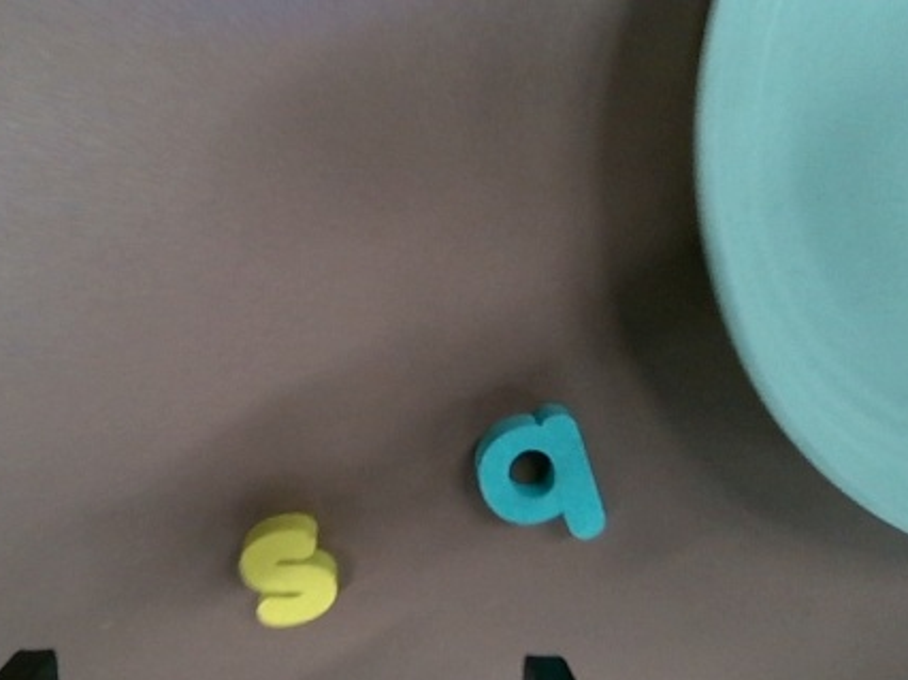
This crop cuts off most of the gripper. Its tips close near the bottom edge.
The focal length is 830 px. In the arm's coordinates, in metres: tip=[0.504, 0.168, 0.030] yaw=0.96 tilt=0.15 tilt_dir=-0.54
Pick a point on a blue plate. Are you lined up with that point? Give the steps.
Blue plate: pixel (866, 86)
Going straight down, the gripper lands at: (303, 600)
Gap right in the picture ~ 0.116 m
Gap up in the picture ~ 0.113 m
Picture right, in the arm's axes = (cos(yaw), sin(yaw)) = (cos(0.96), sin(0.96)) = (0.574, 0.819)
Picture up, in the arm's axes = (-sin(yaw), cos(yaw)) = (-0.819, 0.574)
Move = gap right * picture right + gap up * picture up = 0.116 * (0.574, 0.819) + 0.113 * (-0.819, 0.574) = (-0.026, 0.160) m
New position = tip + move = (0.504, 0.168) + (-0.026, 0.160) = (0.478, 0.328) m
Distance to move = sqrt((-0.026)**2 + 0.160**2) = 0.162 m
Lined up (within 0.02 m)? 0.162 >= 0.02, so no
